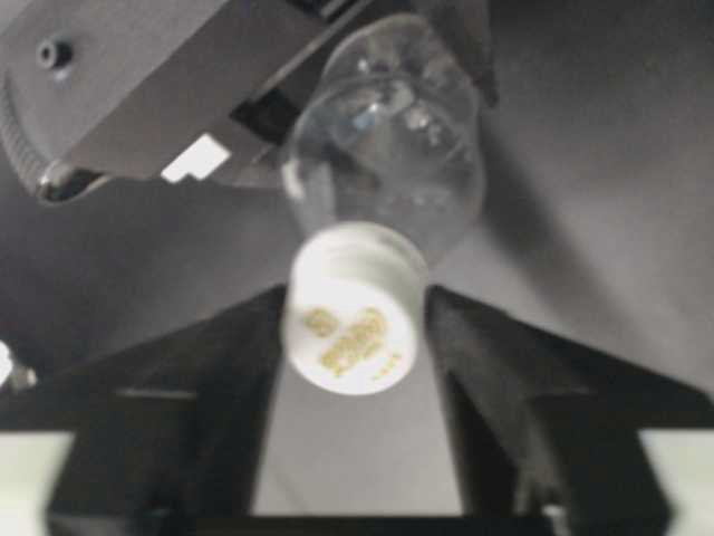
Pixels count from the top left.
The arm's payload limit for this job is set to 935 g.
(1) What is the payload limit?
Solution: The payload limit is 935 g.
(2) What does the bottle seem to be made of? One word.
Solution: Plastic
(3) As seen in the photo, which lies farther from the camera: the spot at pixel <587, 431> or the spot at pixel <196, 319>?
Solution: the spot at pixel <196, 319>
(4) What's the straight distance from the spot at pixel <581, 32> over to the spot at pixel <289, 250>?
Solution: 6.8 in
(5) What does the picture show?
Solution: A clear bottle with a white cap bearing yellowish print is between dark gripper fingers, with a dark grey device beside it and a grey surface behind.
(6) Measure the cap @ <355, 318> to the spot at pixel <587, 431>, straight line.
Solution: 3.3 in
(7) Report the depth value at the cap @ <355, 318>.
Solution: 6.2 in
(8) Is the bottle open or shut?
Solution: Shut
